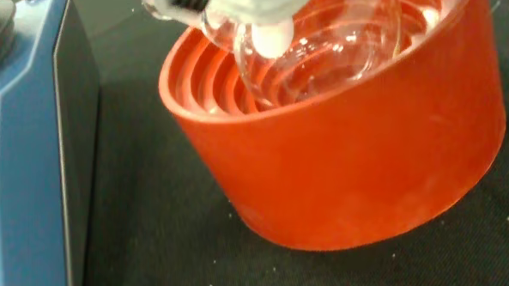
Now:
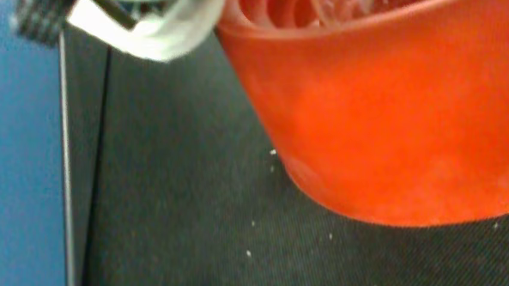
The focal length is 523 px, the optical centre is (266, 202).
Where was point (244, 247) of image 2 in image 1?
[207, 282]
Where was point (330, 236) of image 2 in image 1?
[273, 269]
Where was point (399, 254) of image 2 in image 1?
[325, 279]
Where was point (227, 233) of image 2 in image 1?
[193, 270]
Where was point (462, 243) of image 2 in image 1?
[370, 268]
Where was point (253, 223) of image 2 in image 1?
[215, 261]
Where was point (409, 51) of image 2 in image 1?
[309, 131]
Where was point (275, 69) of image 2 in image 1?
[218, 144]
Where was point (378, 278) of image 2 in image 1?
out of view
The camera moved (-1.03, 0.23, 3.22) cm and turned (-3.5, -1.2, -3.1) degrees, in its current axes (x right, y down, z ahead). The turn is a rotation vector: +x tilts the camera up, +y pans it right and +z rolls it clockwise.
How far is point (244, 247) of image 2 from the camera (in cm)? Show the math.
In image 1: (207, 282)
Lens distortion: small
Without the rotation = (207, 282) rotated by (3.5, 1.2, 3.1) degrees = (215, 246)
Disparity in x = 215 - 244 = -29 px
Pixels from centre = 215 - 266 = -51 px
Depth = (focal length × move right - pixels from centre × move ahead) / disparity = (523 × (-1.03) - (-51) × 3.22) / (-29) = (-538.69 - (-164.22)) / (-29) = -374.47 / (-29) = 12.9 cm
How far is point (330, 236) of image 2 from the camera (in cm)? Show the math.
In image 1: (273, 269)
Lens distortion: small
Without the rotation = (273, 269) rotated by (3.5, 1.2, 3.1) degrees = (281, 237)
Disparity in x = 281 - 330 = -49 px
Pixels from centre = 281 - 266 = 15 px
Depth = (focal length × move right - pixels from centre × move ahead) / disparity = (523 × (-1.03) - 15 × 3.22) / (-49) = (-538.69 - 48.3) / (-49) = -586.99 / (-49) = 12.0 cm
